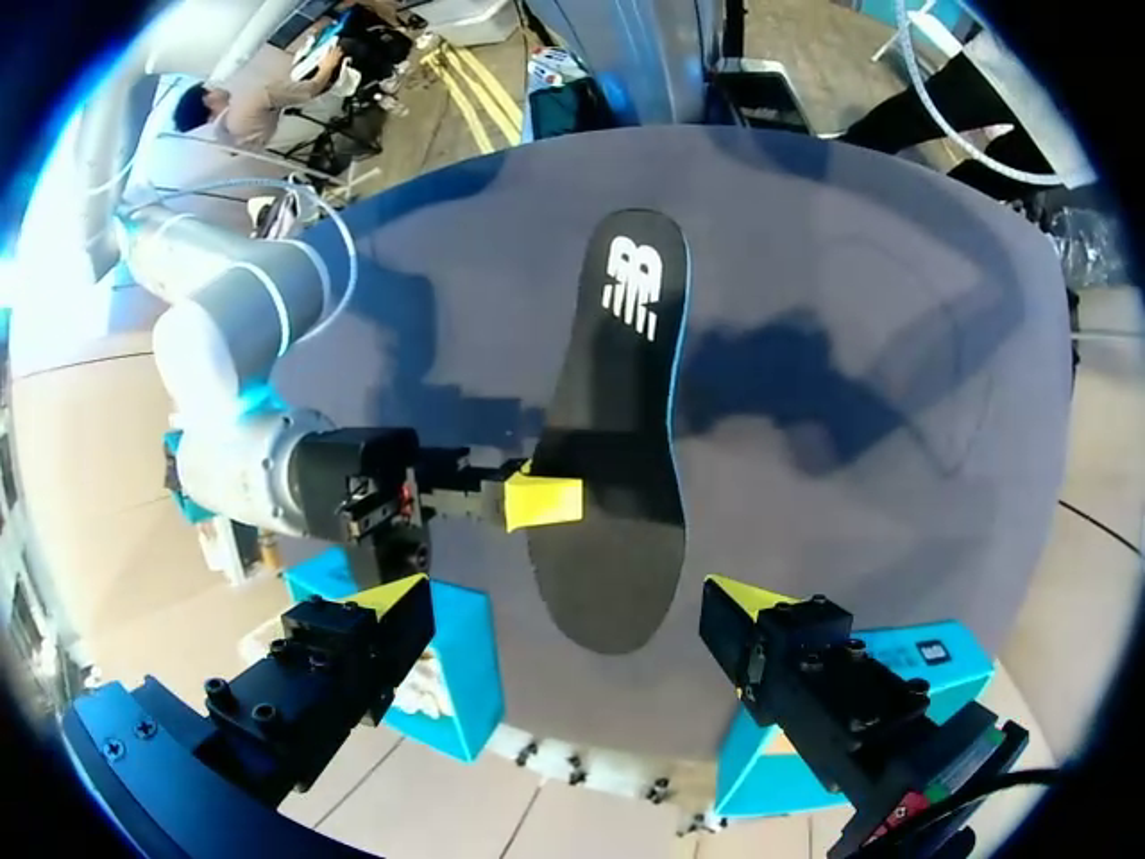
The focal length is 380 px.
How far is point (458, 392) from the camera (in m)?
0.483
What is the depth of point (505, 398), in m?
0.463
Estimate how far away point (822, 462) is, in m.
0.356
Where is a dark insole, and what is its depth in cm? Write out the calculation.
Position in the image: (605, 568)
Edge pixels: (543, 430), (670, 433)
Span in pixels = √((670 - 543)² + (433 - 430)²) = 127 px
True span ≈ 6.5 cm
Depth = focal length × true span / span in pixels = 380 × 6.5 / 127 = 19.4 cm
